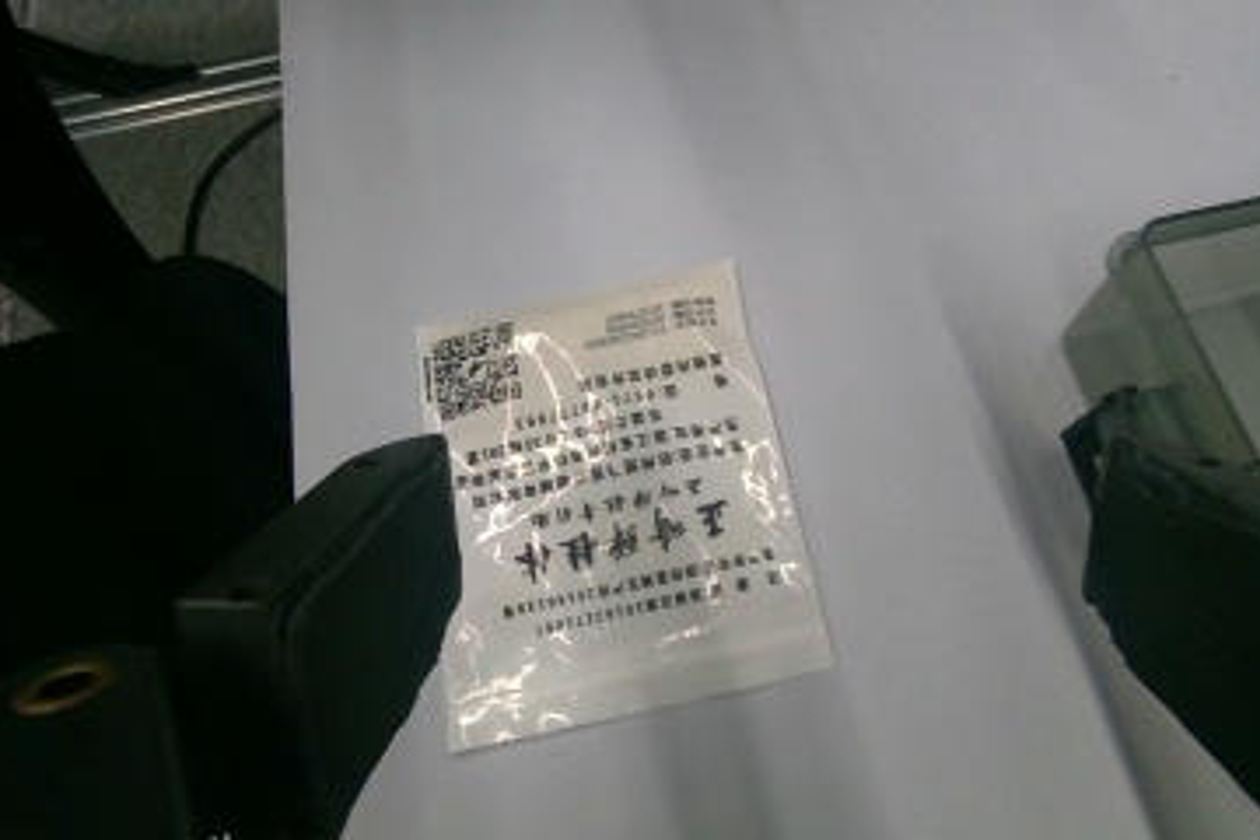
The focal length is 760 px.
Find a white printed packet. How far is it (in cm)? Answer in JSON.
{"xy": [638, 607], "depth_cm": 15.7}
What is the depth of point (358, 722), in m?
0.07
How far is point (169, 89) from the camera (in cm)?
99.0
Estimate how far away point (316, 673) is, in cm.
6.2
